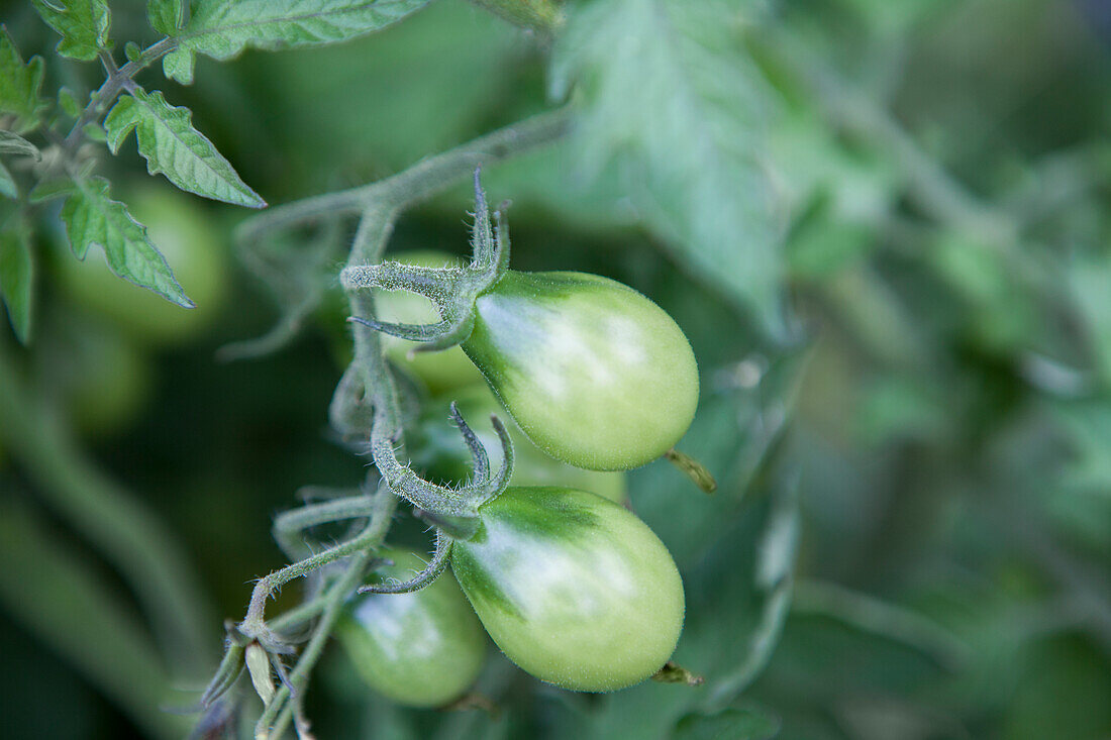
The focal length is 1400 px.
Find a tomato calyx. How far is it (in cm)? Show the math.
Pixel: (442, 283)
Endpoints: (376, 329), (507, 235)
Size in the image = √((507 − 376)² + (329 − 235)²) = 161 px
True size ≈ 2.7 cm
Distance from the camera = focal length × true size ÷ size in the image = 1400 × 2.7 ÷ 161 = 23.5 cm
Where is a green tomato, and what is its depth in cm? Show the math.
Pixel: (571, 588)
Endpoints: (480, 526), (671, 652)
Size in the image = √((671 − 480)² + (652 − 526)²) = 229 px
True size ≈ 3.8 cm
Distance from the camera = focal length × true size ÷ size in the image = 1400 × 3.8 ÷ 229 = 23.2 cm
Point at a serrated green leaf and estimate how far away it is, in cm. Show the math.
Pixel: (176, 147)
Endpoints: (115, 102), (262, 207)
Size in the image = √((262 − 115)² + (207 − 102)²) = 181 px
True size ≈ 3.0 cm
Distance from the camera = focal length × true size ÷ size in the image = 1400 × 3.0 ÷ 181 = 23.2 cm
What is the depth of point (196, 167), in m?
0.233
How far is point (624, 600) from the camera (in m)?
0.228
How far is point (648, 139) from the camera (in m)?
0.299
